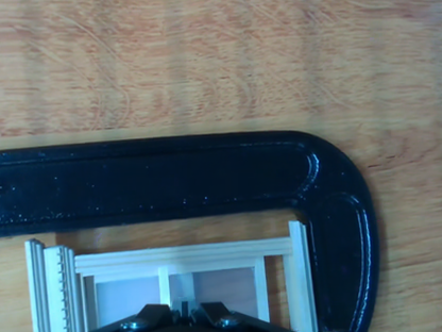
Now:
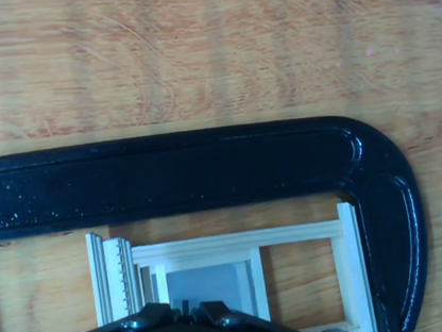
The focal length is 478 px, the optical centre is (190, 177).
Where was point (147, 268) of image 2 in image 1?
[91, 277]
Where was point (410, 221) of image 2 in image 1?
[363, 242]
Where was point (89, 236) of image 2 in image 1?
[29, 244]
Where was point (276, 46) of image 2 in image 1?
[239, 55]
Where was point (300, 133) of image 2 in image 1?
[256, 147]
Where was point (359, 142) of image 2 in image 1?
[316, 158]
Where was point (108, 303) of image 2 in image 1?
[46, 311]
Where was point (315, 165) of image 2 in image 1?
[269, 180]
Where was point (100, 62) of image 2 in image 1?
[54, 62]
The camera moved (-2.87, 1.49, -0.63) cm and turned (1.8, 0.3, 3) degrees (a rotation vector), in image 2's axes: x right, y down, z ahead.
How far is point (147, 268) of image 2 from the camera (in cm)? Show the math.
Same point in image 1: (91, 277)
Lens distortion: small
Corrected for the turn = (91, 277) rotated by (-1.8, -0.3, -3) degrees = (93, 298)
Parallax in x = 93 - 147 = -54 px
Pixels from centre = 93 - 190 = -97 px
Depth = (focal length · move right - pixels from centre · move ahead) / parallax = (478 · (-2.87) - (-97) · (-0.63)) / (-54) = (-1371.86 - 61.11) / (-54) = -1432.97 / (-54) = 26.5 cm
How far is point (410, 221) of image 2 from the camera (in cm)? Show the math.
Same point in image 1: (363, 242)
Lens distortion: small
Corrected for the turn = (363, 242) rotated by (-1.8, -0.3, -3) degrees = (365, 248)
Parallax in x = 365 - 410 = -45 px
Pixels from centre = 365 - 190 = 175 px
Depth = (focal length · move right - pixels from centre · move ahead) / parallax = (478 · (-2.87) - 175 · (-0.63)) / (-45) = (-1371.86 - (-110.25)) / (-45) = -1261.61 / (-45) = 28.0 cm
